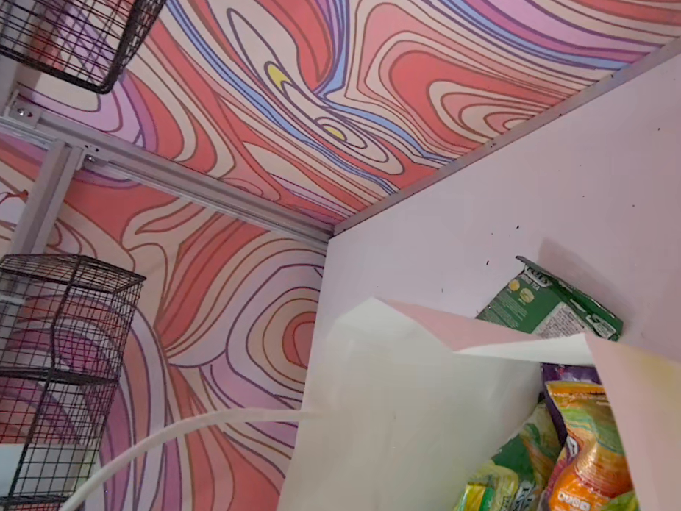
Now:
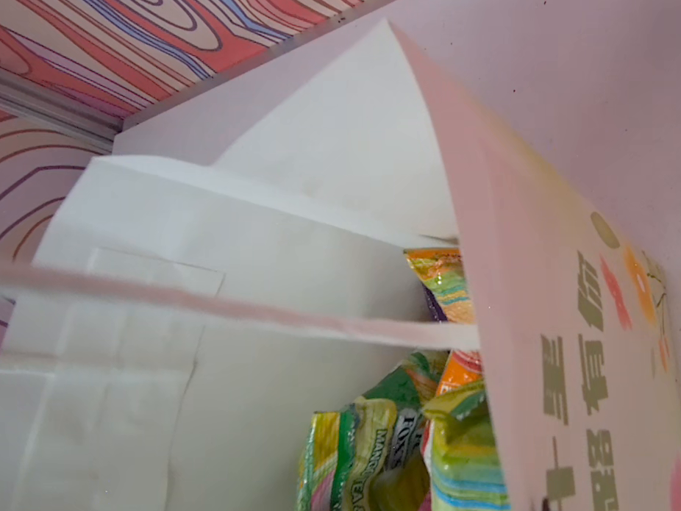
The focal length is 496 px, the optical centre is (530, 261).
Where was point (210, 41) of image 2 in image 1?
[397, 168]
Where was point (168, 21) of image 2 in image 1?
[370, 158]
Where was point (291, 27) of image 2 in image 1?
[455, 153]
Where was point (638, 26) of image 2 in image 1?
out of view
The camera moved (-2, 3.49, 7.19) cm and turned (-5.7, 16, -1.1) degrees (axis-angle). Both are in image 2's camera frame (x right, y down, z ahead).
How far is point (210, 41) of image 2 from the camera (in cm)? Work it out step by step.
Same point in image 1: (397, 168)
Lens distortion: small, but non-square pixels can throw off triangulation
Depth by eye: about 59.5 cm
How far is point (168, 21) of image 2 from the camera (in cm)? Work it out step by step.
Same point in image 1: (370, 158)
Lens distortion: small, but non-square pixels can throw off triangulation
Depth by eye: about 56.6 cm
